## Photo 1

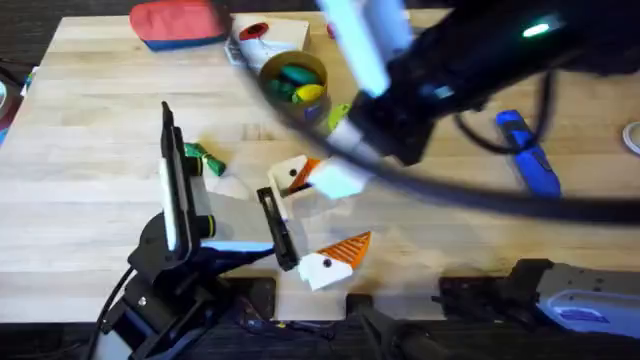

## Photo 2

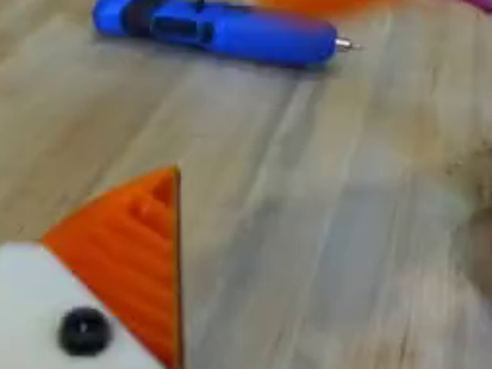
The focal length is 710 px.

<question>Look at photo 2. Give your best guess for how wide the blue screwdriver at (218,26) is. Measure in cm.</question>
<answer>4.3 centimetres.</answer>
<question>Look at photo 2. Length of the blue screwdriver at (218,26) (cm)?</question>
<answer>20.8 centimetres.</answer>
